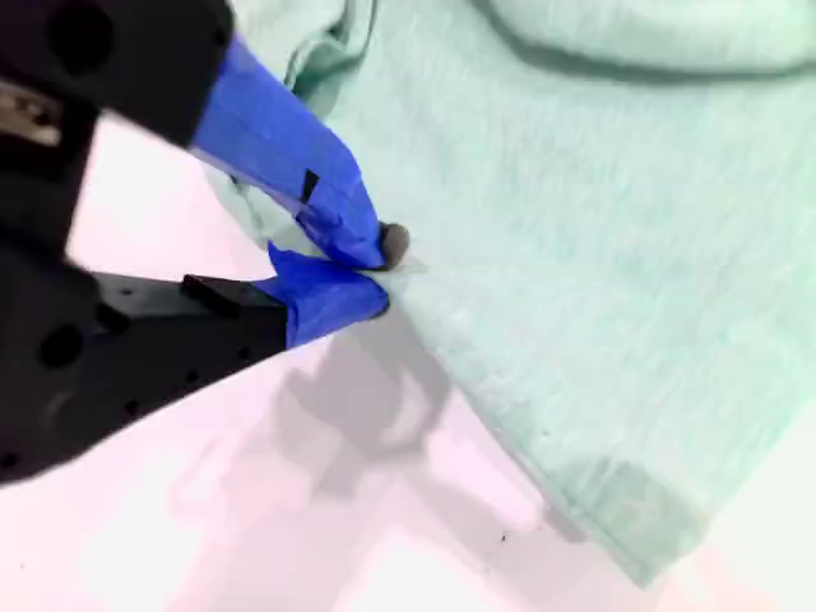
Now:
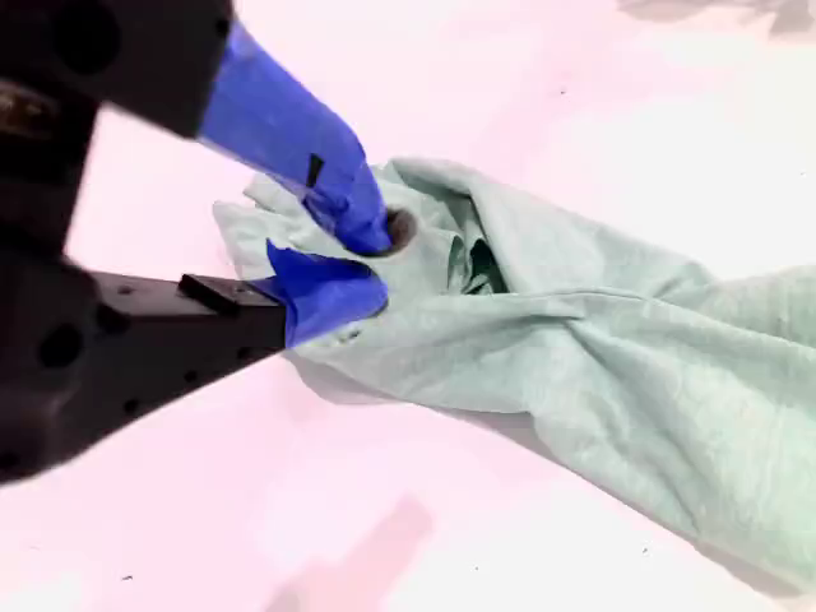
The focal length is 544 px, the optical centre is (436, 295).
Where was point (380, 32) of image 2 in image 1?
out of view
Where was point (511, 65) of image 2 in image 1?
out of view
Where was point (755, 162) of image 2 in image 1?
out of view
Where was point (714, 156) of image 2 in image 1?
out of view
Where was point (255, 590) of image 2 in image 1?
[206, 436]
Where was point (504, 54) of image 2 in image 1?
out of view
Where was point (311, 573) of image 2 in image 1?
[259, 416]
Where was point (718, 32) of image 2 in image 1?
out of view
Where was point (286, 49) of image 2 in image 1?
out of view
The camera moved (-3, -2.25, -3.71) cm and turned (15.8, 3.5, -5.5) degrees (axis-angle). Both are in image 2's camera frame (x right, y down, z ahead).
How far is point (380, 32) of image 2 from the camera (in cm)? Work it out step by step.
In image 1: out of view, so can't triangulate
Depth ≈ 40.7 cm
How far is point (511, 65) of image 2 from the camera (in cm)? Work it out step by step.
In image 1: out of view, so can't triangulate
Depth ≈ 33.2 cm
